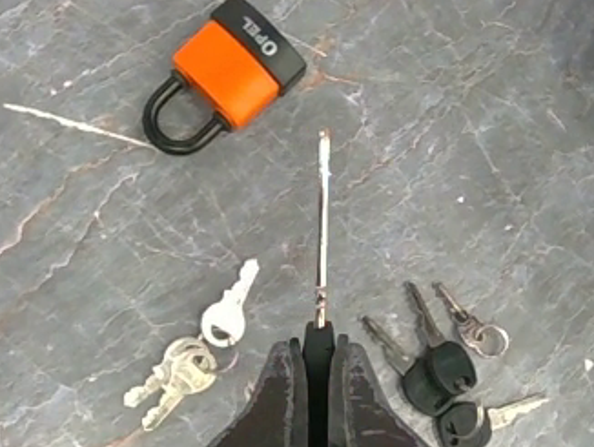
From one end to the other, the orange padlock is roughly 7.2 centimeters.
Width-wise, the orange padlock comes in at 4.2 centimeters.
